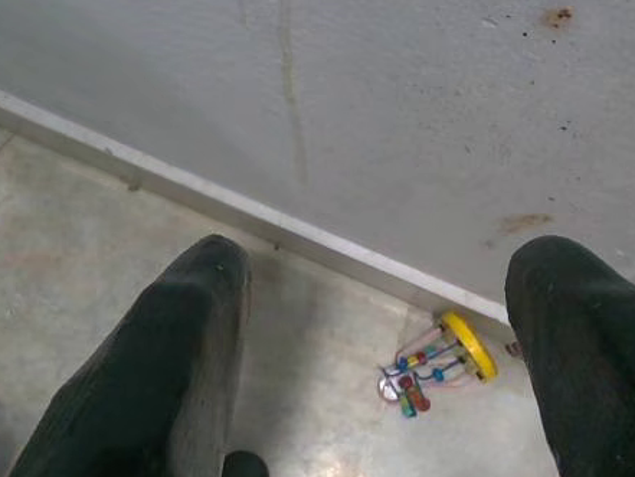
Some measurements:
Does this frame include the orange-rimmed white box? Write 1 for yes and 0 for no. 0
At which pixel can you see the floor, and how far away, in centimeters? 39,221, 73.9 centimetres
